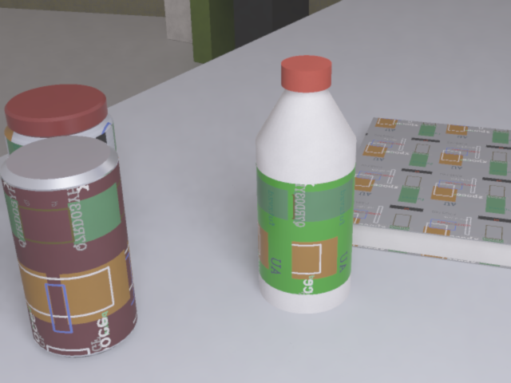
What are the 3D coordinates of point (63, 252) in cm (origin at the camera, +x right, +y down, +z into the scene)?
(-10.7, 3.4, 42.4)

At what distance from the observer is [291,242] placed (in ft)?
1.555

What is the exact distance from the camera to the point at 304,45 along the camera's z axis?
39.93 inches

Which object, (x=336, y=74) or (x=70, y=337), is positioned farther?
(x=336, y=74)

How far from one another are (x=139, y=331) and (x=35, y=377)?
0.070 m

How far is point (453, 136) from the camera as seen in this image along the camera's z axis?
2.266ft

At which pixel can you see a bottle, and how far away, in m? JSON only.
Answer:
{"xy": [305, 192], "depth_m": 0.456}

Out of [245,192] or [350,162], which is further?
[245,192]

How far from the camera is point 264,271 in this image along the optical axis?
1.645 ft

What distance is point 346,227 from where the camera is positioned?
18.94 inches

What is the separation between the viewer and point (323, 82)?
1.456 feet

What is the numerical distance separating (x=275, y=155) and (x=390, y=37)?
634 millimetres

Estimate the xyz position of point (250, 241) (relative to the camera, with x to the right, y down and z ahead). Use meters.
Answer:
(-0.004, 0.038, 0.579)

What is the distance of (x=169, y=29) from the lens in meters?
3.387

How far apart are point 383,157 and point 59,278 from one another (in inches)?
12.76

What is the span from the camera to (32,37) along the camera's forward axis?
137.46 inches

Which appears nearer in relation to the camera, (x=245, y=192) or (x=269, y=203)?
(x=269, y=203)

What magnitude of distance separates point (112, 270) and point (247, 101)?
423mm
